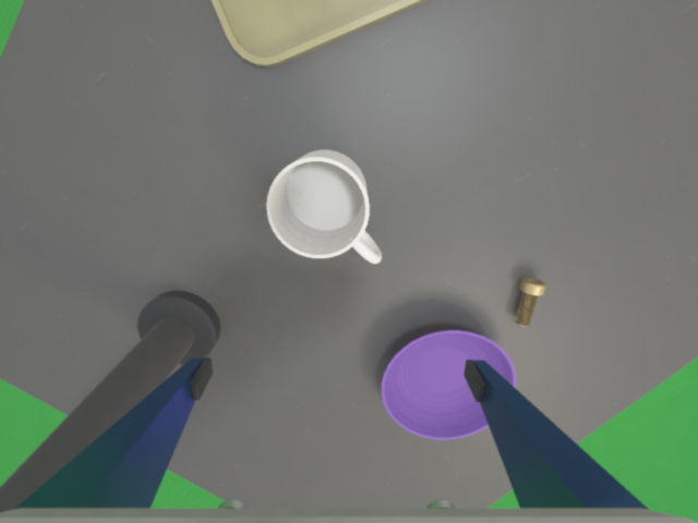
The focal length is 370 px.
camera distance: the mug seen at column 322, row 207 less than the bowl seen at column 440, row 384? Return JSON. Answer: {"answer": true}
How far is the mug seen at column 322, row 207 located from the bolt seen at column 529, row 299? (in cm) Round it. Return JSON. Answer: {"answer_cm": 24}
What's the distance from my viewpoint to the spot at column 279, row 24? (in cm) Round it. Return JSON. Answer: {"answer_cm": 33}
What depth would a depth sensor at the camera report for the bolt seen at column 529, row 299? (in cm) Round it. Return JSON. Answer: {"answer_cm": 40}
What's the z-distance of the spot at column 238, row 281 from the camera? (in cm) Round it. Return JSON. Answer: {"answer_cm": 42}
Does the spot at column 316, row 380 sit beyond the 66 cm mark from the camera? Return JSON. Answer: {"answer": false}
What depth would a depth sensor at the camera report for the spot at column 211, row 464? (in cm) Round it. Return JSON. Answer: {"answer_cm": 52}
What is the distance between the camera and the spot at column 303, row 451? (in cm) Round it. Return JSON. Answer: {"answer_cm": 51}
